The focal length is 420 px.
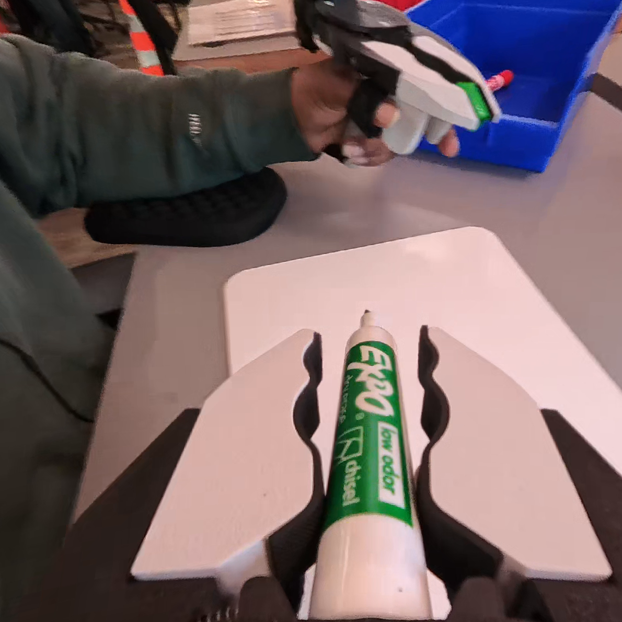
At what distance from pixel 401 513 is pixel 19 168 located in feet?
1.440

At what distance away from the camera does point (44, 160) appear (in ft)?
1.358

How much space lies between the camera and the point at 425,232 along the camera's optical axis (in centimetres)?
37.2

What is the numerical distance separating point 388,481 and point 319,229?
0.342m

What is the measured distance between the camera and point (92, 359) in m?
0.322

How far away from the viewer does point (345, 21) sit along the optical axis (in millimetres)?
308

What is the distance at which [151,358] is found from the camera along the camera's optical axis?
30.8cm

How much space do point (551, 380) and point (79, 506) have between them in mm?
279

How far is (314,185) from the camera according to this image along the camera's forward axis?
0.456 metres

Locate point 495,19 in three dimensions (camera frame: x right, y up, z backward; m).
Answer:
(0.257, 0.394, -0.598)

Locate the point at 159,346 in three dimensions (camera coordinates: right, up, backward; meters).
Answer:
(-0.104, -0.028, -0.316)

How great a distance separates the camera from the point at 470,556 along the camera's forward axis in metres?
0.060

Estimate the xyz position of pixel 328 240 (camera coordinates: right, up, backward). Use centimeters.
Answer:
(1.9, 6.0, -38.3)

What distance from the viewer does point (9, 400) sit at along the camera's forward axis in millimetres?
247

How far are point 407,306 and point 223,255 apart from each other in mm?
170

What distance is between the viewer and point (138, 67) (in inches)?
134.33

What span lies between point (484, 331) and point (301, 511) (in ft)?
0.801
